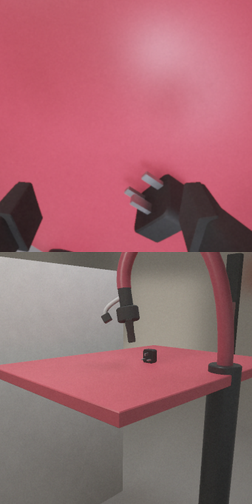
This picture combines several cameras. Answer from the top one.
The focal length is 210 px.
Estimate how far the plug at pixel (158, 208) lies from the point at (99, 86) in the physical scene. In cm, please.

9.3

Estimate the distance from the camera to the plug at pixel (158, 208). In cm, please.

13.5

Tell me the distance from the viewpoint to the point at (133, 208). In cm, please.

18.8

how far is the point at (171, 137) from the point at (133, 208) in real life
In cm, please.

8.7

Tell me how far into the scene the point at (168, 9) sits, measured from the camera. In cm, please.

10.5

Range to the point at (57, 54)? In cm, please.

12.9

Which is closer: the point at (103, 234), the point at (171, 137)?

point at (171, 137)

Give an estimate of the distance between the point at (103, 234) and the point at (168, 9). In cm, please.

23.4

